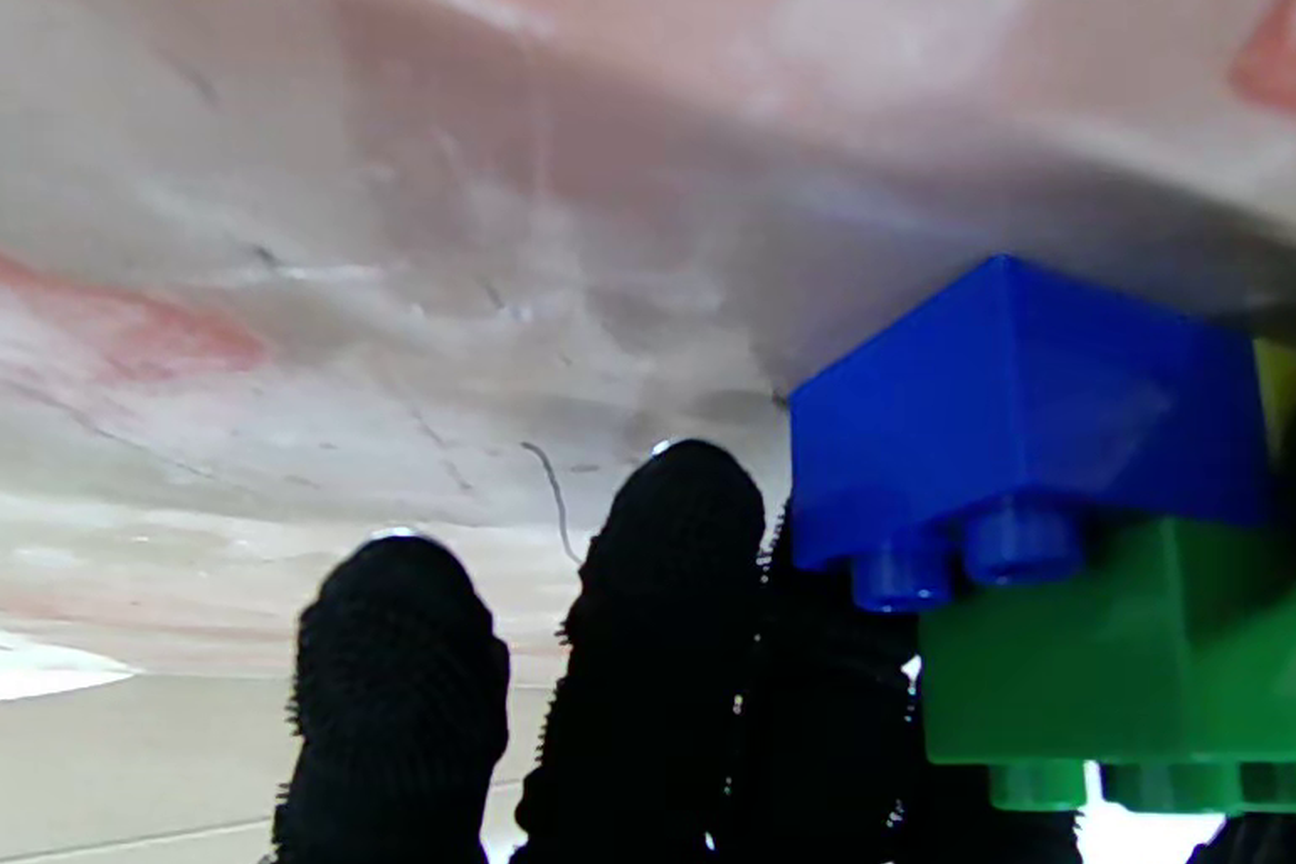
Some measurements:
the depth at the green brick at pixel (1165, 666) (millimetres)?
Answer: From where the picture was taken, the green brick at pixel (1165, 666) is about 72 millimetres away.
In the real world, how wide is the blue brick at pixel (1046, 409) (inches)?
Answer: Width-wise, the blue brick at pixel (1046, 409) comes in at 1.0 inches.
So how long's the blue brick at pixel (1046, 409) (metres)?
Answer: Measured along its longest side, the blue brick at pixel (1046, 409) is about 0.041 metres.
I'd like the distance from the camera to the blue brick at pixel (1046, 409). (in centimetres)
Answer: Relative to the camera, the blue brick at pixel (1046, 409) sits at a depth of 6.7 centimetres.
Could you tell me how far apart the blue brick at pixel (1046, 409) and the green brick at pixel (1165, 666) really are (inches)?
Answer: The estimated distance from the green brick at pixel (1165, 666) to the blue brick at pixel (1046, 409) is 0.9 inches.
